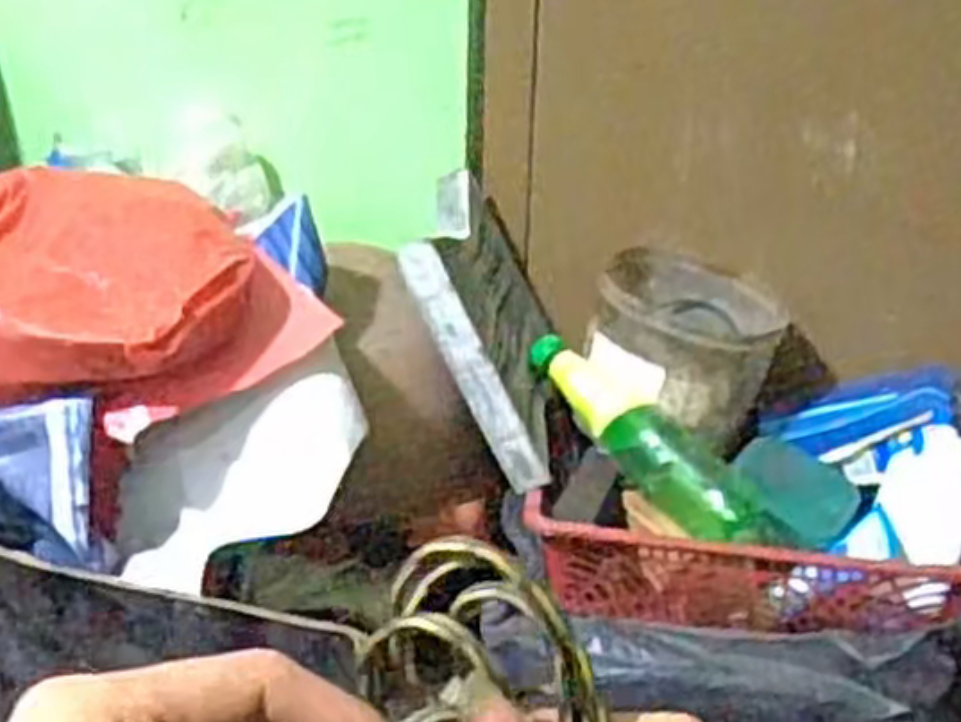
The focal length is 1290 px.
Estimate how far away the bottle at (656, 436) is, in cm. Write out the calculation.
Edge pixels: (537, 338), (777, 545)
True span ≈ 24.0 cm
Apparent span = √((777 − 537)² + (545 − 338)²) = 317 px
Depth = focal length × true span ÷ apparent span = 1290 × 24.0 ÷ 317 = 97.7 cm
